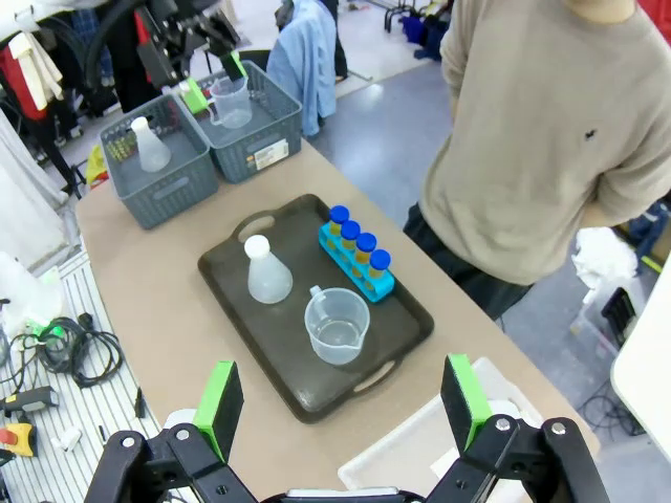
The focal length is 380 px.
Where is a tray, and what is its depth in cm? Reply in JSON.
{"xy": [312, 387], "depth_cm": 61.1}
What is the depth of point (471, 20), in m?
0.488
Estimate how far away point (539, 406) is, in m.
0.571
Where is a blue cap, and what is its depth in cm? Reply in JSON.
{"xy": [339, 215], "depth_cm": 65.1}
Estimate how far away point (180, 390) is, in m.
0.612
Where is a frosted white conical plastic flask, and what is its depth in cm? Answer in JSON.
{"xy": [268, 280], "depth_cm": 64.3}
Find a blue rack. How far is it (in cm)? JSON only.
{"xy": [375, 288], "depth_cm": 64.6}
